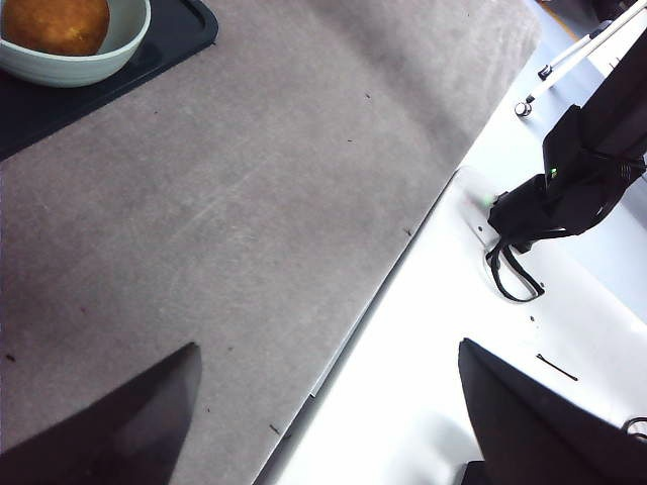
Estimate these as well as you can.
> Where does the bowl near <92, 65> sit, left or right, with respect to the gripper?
Left.
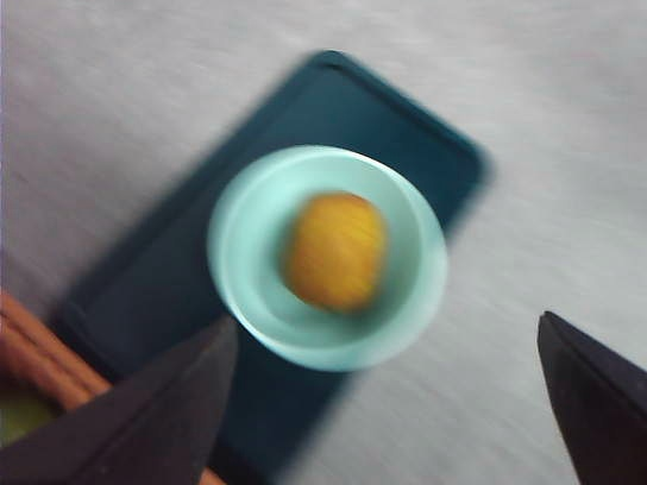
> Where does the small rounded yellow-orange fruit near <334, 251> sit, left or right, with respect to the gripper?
Left.
